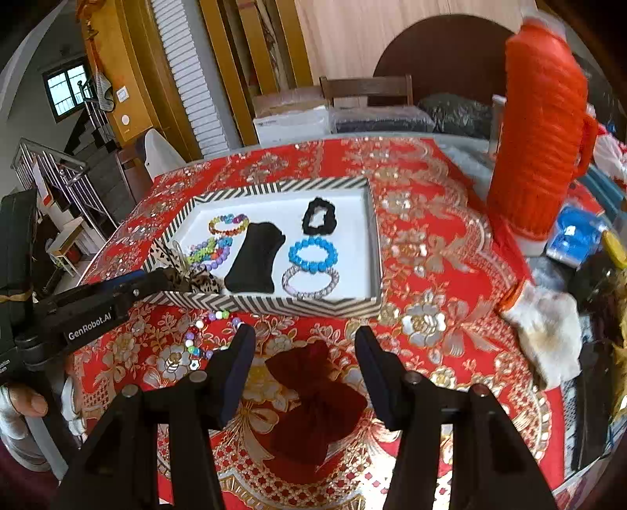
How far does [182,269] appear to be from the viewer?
296 millimetres

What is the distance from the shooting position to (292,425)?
0.175 metres

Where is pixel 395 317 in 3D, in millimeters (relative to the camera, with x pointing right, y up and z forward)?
(95, -49, 228)

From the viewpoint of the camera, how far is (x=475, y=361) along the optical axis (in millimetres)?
174

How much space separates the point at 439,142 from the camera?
511 mm

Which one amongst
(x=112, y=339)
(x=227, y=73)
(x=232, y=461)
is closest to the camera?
(x=232, y=461)

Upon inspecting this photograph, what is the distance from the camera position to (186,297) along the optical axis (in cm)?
25.7

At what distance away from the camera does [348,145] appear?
0.547 metres

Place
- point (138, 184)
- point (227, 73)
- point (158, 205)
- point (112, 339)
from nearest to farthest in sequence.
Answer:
point (112, 339), point (158, 205), point (227, 73), point (138, 184)

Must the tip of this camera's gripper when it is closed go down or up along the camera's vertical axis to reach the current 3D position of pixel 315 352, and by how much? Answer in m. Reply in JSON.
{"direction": "down", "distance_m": 0.044}

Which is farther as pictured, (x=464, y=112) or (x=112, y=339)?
(x=464, y=112)

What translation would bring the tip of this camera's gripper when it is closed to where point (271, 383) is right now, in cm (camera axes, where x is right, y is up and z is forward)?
(-3.1, -7.1, 7.7)

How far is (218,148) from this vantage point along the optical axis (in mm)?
1180

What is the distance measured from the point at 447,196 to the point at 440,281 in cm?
19.0

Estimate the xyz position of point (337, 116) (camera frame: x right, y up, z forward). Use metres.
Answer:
(0.114, 0.490, 0.660)

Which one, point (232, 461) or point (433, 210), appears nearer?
point (232, 461)

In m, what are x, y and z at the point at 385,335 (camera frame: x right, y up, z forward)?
(0.081, -0.065, 0.217)

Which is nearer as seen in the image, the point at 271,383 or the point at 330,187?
the point at 271,383

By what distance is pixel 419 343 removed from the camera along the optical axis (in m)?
0.203

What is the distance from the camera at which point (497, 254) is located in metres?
0.245

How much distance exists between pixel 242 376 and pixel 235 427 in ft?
0.449

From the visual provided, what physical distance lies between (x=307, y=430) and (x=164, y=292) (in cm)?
22.2

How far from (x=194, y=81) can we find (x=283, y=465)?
4.693 ft

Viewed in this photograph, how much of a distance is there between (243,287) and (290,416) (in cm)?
14.7

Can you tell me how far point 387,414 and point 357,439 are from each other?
5.10 inches

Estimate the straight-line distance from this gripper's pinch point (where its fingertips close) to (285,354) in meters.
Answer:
0.106

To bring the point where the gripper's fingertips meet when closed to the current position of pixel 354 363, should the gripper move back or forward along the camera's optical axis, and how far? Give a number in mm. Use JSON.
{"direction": "forward", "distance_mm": 76}
